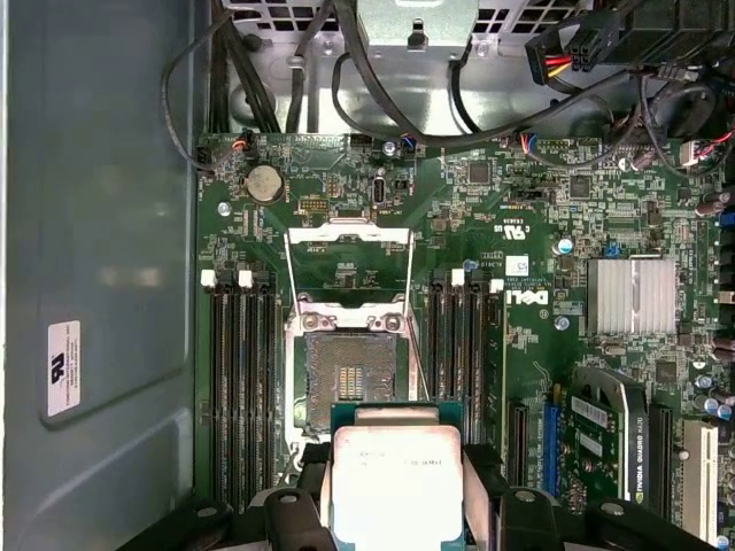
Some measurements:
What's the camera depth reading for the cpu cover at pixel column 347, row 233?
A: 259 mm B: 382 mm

A

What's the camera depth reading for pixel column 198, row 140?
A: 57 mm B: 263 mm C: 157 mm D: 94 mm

B

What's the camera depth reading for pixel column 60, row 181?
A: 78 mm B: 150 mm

B

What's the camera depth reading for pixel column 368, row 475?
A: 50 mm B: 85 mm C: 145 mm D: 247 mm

C

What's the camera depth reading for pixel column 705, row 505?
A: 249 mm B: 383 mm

A

